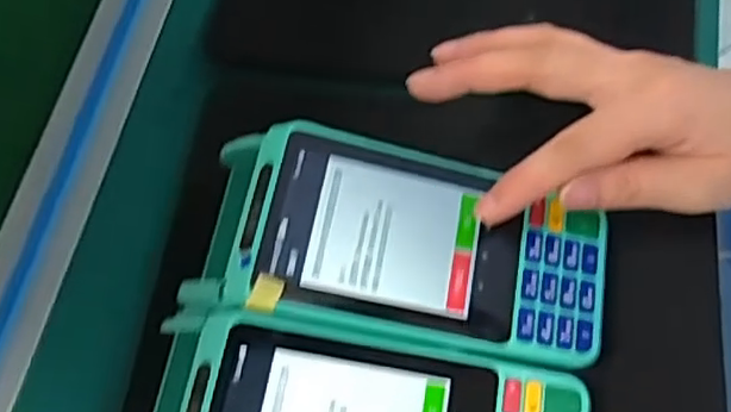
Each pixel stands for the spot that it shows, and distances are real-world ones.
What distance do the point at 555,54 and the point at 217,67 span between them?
0.181 meters

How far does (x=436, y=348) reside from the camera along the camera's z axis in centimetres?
27.8

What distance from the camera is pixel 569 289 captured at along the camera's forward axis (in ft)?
0.954

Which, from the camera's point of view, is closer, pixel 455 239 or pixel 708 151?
pixel 708 151

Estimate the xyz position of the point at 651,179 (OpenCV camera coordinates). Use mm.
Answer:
(108, -10, 262)

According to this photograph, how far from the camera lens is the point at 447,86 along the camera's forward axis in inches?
11.06

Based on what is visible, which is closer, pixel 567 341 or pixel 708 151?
pixel 708 151

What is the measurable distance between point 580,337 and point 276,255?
0.123 meters

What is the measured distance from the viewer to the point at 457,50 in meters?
0.288

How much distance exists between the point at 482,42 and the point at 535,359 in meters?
0.127

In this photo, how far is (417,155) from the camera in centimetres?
30.0

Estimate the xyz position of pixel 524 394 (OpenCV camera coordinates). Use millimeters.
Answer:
(61, 72, 276)

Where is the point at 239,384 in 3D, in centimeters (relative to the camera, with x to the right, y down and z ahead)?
(-4.2, 6.1, 26.4)

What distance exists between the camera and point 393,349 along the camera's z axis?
0.275m

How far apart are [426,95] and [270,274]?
9.0 cm

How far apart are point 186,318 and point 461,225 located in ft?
0.370

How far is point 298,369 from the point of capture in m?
0.267

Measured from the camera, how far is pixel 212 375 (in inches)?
10.38

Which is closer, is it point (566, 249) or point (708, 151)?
point (708, 151)

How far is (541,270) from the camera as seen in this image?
0.954 ft

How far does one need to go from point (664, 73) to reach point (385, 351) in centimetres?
14.9
